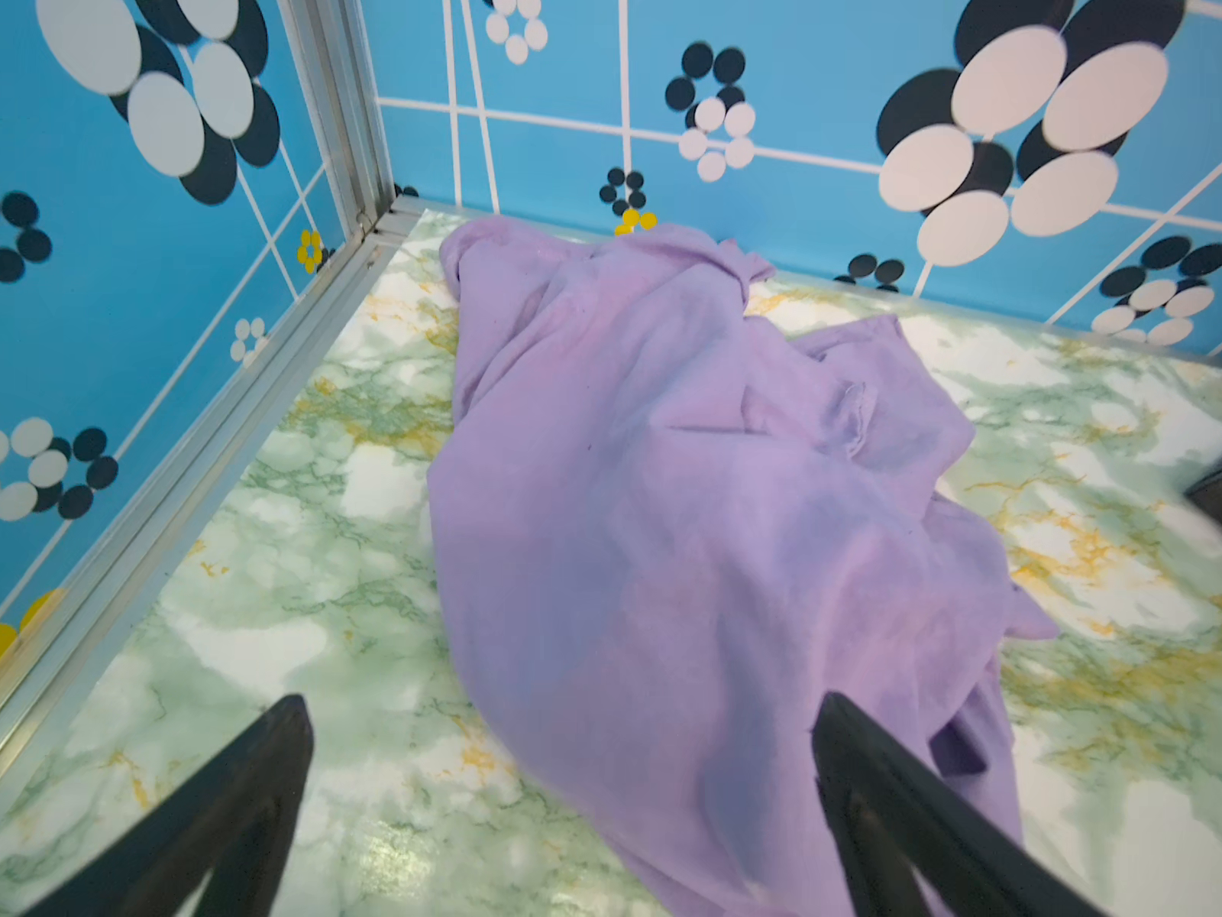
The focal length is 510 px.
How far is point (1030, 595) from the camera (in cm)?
25.1
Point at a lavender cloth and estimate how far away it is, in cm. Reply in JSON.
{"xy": [708, 552], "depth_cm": 16.8}
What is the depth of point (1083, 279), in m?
0.391
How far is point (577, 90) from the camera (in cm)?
37.8
